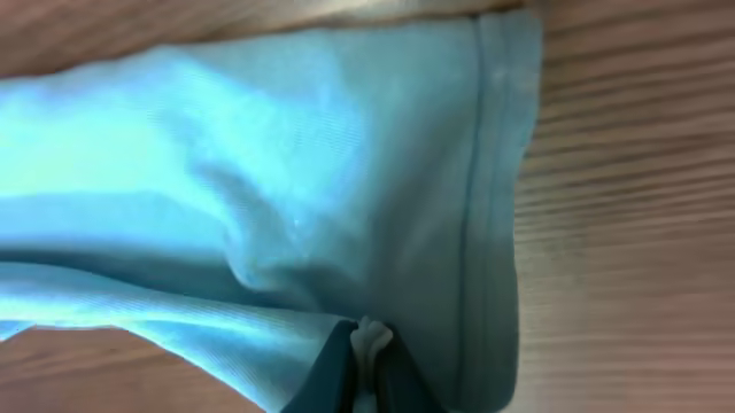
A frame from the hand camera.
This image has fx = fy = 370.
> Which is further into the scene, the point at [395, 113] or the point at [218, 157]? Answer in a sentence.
The more distant is the point at [218, 157].
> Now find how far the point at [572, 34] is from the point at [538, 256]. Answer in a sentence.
I'd say 3.4in.
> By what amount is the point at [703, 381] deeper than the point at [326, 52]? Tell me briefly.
Roughly 1.9in.
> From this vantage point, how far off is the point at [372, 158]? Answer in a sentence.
It's about 5.5in away.
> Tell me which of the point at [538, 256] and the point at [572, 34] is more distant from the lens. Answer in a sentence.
The farther one is the point at [538, 256].
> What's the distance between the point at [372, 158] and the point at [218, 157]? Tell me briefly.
About 2.5in, straight-line.
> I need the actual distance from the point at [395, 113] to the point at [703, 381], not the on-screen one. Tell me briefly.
Just about 7.6in.
